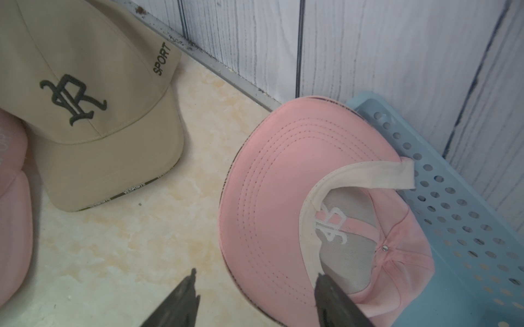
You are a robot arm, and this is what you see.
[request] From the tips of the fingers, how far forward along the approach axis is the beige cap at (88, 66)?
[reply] 14.8 cm
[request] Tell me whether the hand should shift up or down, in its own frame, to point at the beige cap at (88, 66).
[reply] up
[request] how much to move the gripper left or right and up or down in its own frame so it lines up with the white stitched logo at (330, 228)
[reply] right by 7.2 cm, then down by 4.3 cm
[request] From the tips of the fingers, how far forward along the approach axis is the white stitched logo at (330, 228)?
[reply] 8.3 cm
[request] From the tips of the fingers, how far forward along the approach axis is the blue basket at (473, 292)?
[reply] 7.6 cm
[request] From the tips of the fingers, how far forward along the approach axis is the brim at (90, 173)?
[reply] 12.9 cm
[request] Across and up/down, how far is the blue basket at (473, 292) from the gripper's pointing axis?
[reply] right by 25.6 cm, then down by 12.6 cm
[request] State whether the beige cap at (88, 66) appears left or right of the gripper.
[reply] left
